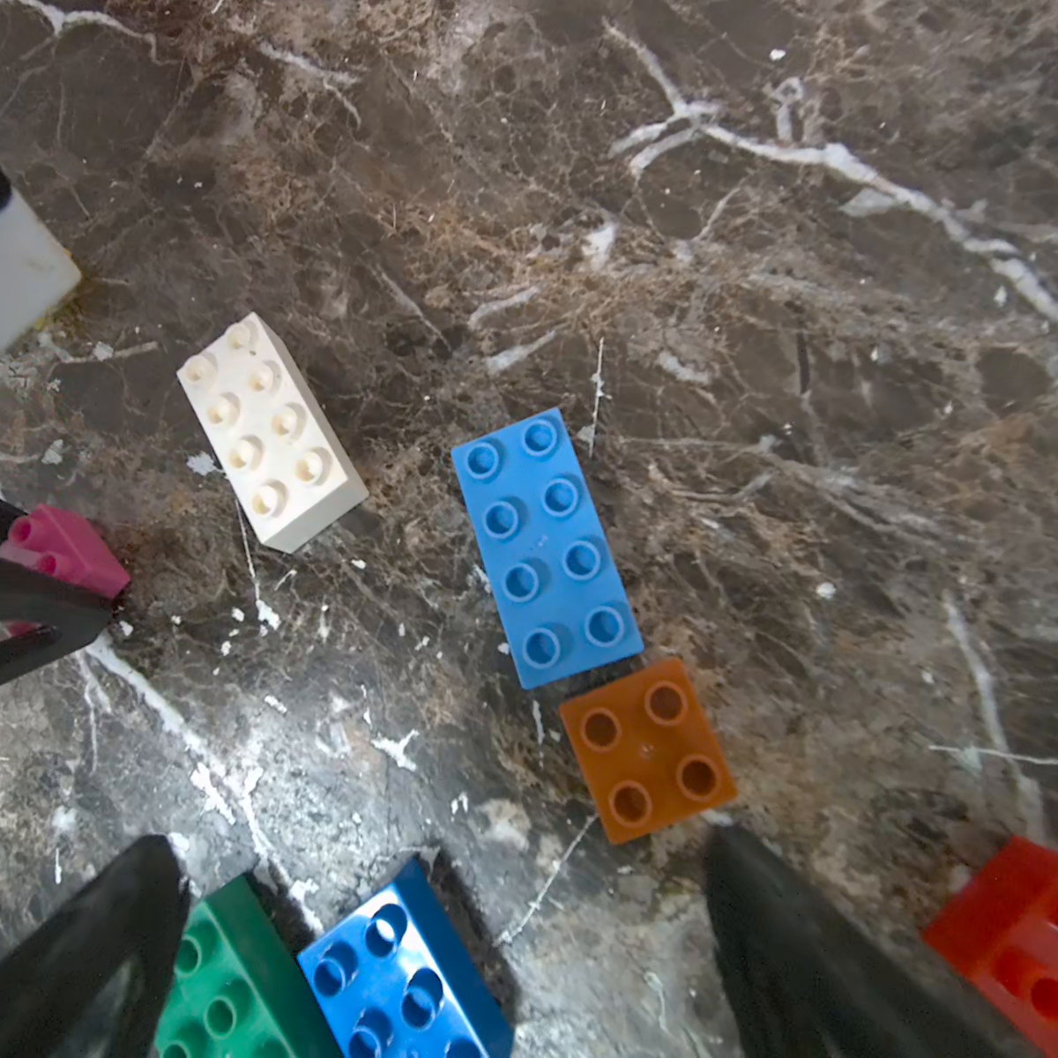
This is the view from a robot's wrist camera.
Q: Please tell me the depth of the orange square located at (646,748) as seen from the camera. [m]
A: It's about 0.141 m away.
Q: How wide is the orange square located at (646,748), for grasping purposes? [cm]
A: Around 3.2 cm, I'd say.
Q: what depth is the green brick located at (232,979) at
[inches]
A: It's roughly 6.1 in from the lens.
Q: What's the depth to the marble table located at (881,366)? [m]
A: Depth: 0.162 m.
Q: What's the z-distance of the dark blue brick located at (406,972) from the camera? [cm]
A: Roughly 14.5 cm from the viewpoint.
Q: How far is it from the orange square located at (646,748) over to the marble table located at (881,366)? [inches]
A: Roughly 4.6 in in a straight line.
